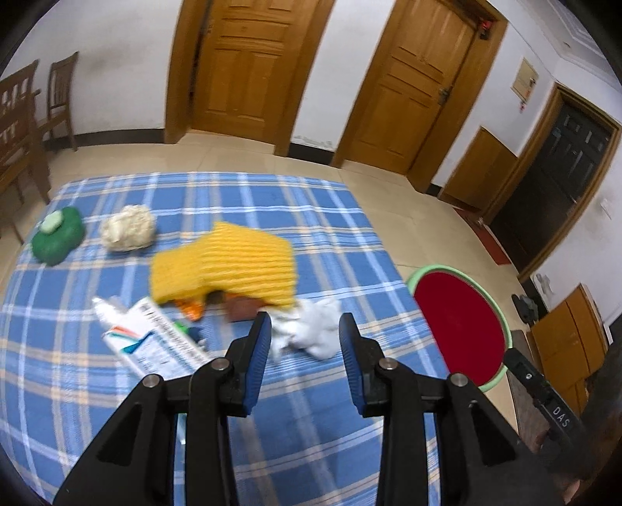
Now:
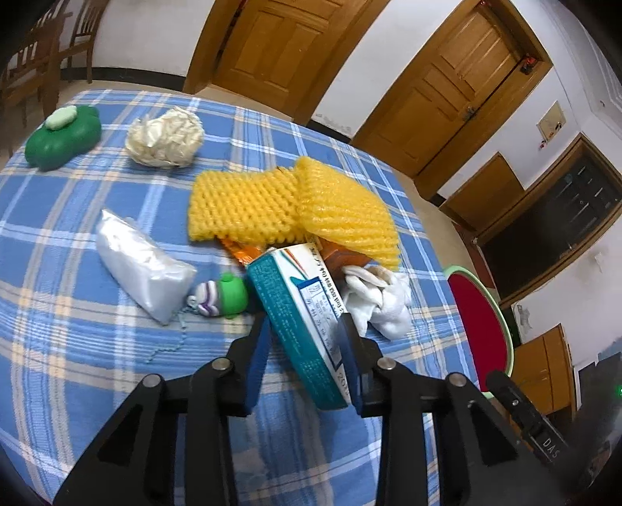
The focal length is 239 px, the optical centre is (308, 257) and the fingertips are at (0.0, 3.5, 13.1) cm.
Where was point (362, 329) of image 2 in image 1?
[279, 355]
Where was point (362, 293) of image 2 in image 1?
[276, 327]
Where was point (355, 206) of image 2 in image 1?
[244, 258]
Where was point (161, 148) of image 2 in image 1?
[124, 240]
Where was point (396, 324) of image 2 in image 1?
[319, 347]
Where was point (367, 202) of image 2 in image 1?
[259, 251]
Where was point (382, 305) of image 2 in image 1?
[297, 334]
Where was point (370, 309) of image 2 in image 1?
[286, 339]
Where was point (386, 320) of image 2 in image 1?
[307, 345]
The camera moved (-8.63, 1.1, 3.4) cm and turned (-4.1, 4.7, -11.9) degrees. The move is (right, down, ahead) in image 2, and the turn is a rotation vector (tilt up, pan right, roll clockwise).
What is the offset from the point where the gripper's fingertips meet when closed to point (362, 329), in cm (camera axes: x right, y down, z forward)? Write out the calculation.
Same point in image 1: (279, 355)
Lens distortion: small
Corrected for the turn = (279, 355) rotated by (4.1, -4.7, 11.9) degrees = (242, 327)
Shift in x = 242 - 362 = -120 px
Pixels from centre = 242 - 308 = -66 px
Depth = (focal length * move right - pixels from centre * move ahead) / shift = (239 * (-8.63) - (-66) * 3.4) / (-120) = (-2062.57 - (-224.4)) / (-120) = -1838.17 / (-120) = 15.3 cm
Right of the camera ~ 3.7 cm
Down from the camera ~ 4.8 cm
From the fingertips = (right, down, depth) - fingertips = (3.7, 4.8, 15.3) - (0.0, 3.5, 13.1) = (3.7, 1.3, 2.2) cm
Between the fingers? no
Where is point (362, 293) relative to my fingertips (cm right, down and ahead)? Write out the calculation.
Same point in image 1: (276, 327)
Lens distortion: small
Corrected for the turn = (276, 327) rotated by (4.1, -4.7, 11.9) degrees = (245, 300)
Shift in x = 245 - 362 = -117 px
Pixels from centre = 245 - 308 = -63 px
Depth = (focal length * move right - pixels from centre * move ahead) / shift = (239 * (-8.63) - (-63) * 3.4) / (-117) = (-2062.57 - (-214.2)) / (-117) = -1848.37 / (-117) = 15.8 cm
Right of the camera = (x - centre x) * depth / focal length = (362 - 308) * 15.8 / 239 = 3.6 cm
Down from the camera = (y - centre y) * depth / focal length = (293 - 257) * 15.8 / 239 = 2.4 cm
From the fingertips = (right, down, depth) - fingertips = (3.6, 2.4, 15.8) - (0.0, 3.5, 13.1) = (3.6, -1.1, 2.7) cm
Between the fingers? no
